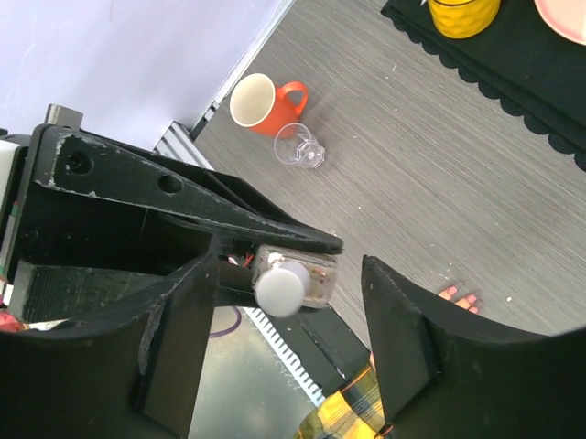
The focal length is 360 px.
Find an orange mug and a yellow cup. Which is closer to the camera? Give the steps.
Orange mug: pixel (261, 107), depth ≈ 56.9 cm
Yellow cup: pixel (459, 18), depth ≈ 44.7 cm
Compare the depths: 44.7 < 56.9
Closer to the camera: yellow cup
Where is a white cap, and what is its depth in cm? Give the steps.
Pixel: (281, 287)
Endpoints: (270, 315), (291, 262)
Size in pixels = sqrt((291 - 270)^2 + (315 - 262)^2) = 57 px
True size ≈ 2.4 cm
Distance = focal length * true size / size in pixels = 360 * 2.4 / 57 = 15.2 cm
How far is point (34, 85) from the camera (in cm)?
54.1
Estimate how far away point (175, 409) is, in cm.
9.9
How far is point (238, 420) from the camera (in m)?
0.62
